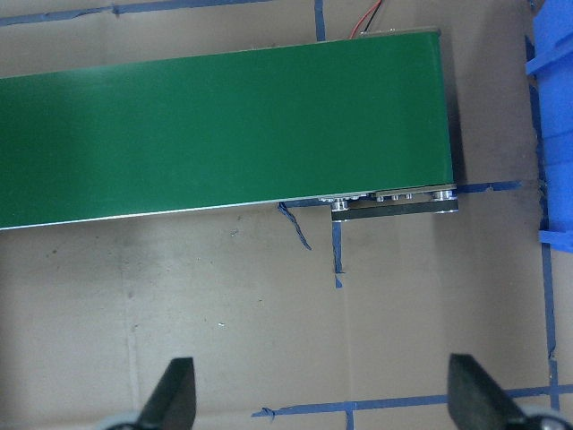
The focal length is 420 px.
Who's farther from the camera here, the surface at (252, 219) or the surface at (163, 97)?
It would be the surface at (252, 219).
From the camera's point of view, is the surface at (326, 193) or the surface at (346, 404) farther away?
The surface at (346, 404) is deeper.
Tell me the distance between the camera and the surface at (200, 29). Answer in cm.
Depth: 48.2cm.
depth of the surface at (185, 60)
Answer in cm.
I'd estimate 41.1cm.
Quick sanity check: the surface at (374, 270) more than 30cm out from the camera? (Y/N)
Y
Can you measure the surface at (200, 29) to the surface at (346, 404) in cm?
That's roughly 46.7cm.
